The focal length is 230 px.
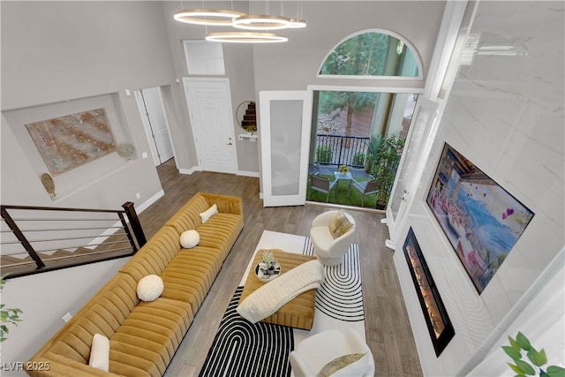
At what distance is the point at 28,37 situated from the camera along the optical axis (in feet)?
9.45

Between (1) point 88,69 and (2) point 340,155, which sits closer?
(1) point 88,69

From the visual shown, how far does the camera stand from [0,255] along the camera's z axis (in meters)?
2.46

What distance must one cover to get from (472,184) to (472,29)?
5.33 ft

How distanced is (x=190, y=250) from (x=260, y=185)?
2.40 metres

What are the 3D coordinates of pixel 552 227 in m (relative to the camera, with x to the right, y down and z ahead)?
(1.55, 0.22, 1.33)

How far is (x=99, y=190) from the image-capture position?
402 centimetres

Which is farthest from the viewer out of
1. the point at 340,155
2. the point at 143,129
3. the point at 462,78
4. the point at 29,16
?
the point at 340,155

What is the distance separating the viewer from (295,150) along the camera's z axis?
184 inches

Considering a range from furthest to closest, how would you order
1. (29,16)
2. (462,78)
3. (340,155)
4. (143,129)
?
(340,155) > (143,129) > (29,16) > (462,78)

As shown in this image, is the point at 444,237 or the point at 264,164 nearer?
the point at 444,237

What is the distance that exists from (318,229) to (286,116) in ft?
7.17

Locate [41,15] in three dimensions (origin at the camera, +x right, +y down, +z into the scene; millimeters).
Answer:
(-3117, -2233, 2971)

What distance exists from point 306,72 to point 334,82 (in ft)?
1.66

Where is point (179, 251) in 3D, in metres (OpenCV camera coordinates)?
(-1.55, 0.94, 3.47)

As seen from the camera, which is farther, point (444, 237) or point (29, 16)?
point (29, 16)

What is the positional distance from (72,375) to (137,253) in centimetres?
132

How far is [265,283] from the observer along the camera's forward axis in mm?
3008

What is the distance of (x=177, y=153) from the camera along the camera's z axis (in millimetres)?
6352

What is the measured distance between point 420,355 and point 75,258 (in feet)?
13.5

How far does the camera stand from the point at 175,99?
5680 millimetres

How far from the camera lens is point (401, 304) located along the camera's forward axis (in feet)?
10.4

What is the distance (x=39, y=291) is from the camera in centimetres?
228
